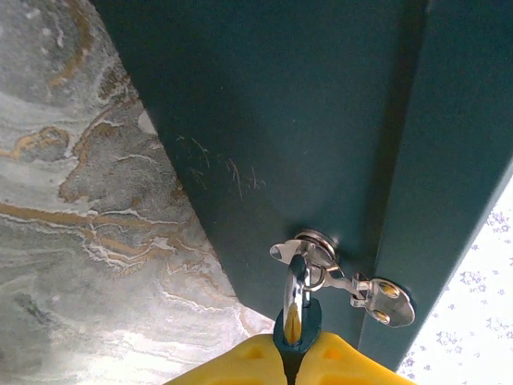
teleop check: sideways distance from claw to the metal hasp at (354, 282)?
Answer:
15 mm right.
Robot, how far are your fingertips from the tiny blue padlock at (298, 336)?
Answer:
14 mm.
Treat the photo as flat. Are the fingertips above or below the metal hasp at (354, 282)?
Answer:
Below.
